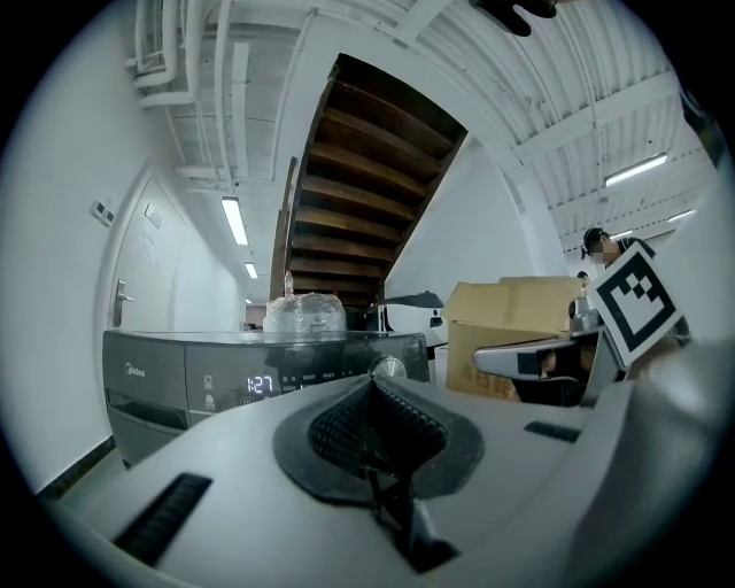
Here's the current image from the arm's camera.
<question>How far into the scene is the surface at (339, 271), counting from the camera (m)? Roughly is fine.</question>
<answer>1.95 m.</answer>
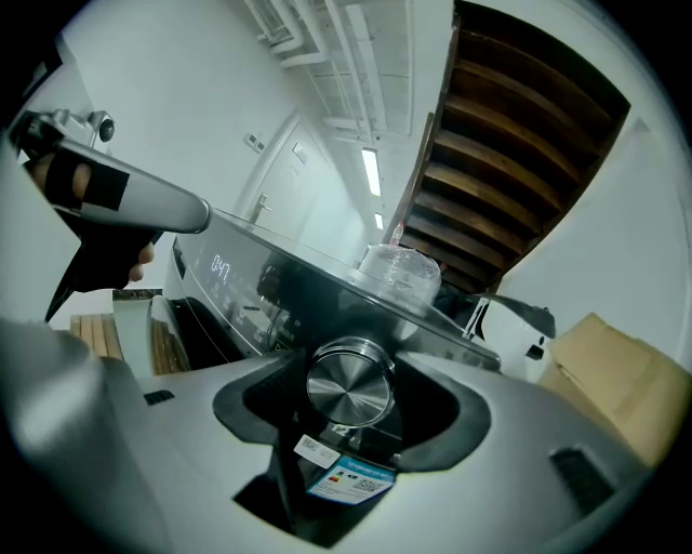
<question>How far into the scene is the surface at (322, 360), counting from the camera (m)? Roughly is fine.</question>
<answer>0.10 m.</answer>
